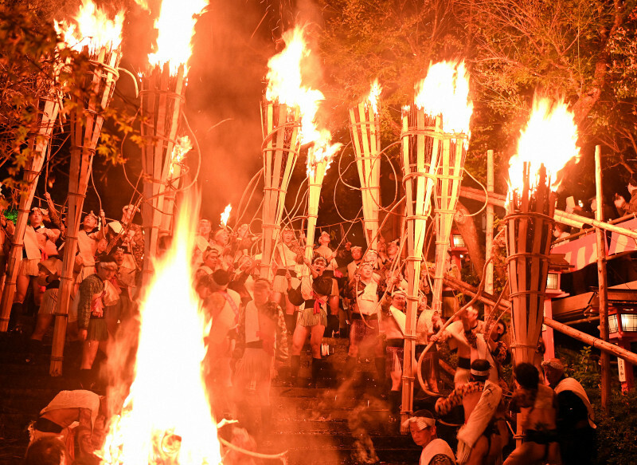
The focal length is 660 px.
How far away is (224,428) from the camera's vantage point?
24.6ft

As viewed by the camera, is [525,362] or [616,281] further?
[616,281]

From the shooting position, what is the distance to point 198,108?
19.5 m

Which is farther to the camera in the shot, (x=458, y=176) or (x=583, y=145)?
(x=583, y=145)

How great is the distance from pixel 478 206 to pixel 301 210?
6102 mm

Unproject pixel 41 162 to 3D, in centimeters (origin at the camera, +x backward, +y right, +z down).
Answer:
(-996, -420, -106)

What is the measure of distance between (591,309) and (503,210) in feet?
14.5

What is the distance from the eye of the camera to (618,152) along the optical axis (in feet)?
53.6

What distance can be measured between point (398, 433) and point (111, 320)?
447 cm

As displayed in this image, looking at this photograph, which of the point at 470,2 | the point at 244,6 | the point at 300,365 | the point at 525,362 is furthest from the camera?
the point at 244,6

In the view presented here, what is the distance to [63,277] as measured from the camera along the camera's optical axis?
893 cm

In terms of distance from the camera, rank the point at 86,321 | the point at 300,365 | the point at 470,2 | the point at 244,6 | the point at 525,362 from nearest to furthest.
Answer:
1. the point at 525,362
2. the point at 86,321
3. the point at 300,365
4. the point at 470,2
5. the point at 244,6

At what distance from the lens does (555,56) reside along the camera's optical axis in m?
14.8

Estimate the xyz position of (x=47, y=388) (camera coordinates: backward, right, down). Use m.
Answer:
(-8.52, -3.52, 2.02)

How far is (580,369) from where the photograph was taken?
13.4 metres

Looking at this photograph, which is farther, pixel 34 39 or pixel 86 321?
pixel 86 321

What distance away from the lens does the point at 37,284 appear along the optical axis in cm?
1130

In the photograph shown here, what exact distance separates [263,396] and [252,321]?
106cm

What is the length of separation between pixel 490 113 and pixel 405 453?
36.1 feet

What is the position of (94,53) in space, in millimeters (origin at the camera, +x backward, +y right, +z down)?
(-8984, -3071, -2444)

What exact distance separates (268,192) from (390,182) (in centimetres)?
1182

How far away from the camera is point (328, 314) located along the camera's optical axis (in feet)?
38.5

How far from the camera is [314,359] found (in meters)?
10.7
